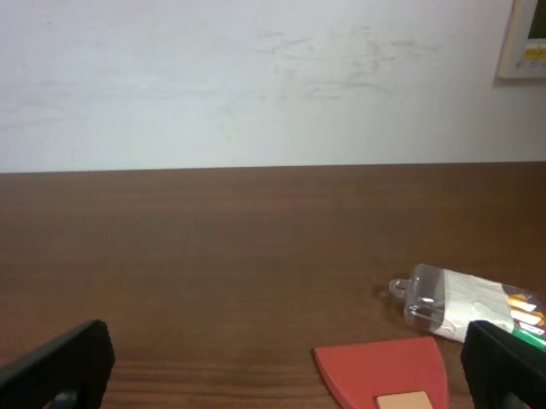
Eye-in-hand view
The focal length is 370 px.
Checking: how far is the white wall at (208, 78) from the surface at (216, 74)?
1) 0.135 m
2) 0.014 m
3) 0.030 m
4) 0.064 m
2
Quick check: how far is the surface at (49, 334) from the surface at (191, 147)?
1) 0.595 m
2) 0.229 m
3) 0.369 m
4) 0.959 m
3
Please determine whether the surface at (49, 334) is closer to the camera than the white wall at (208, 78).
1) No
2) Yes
2
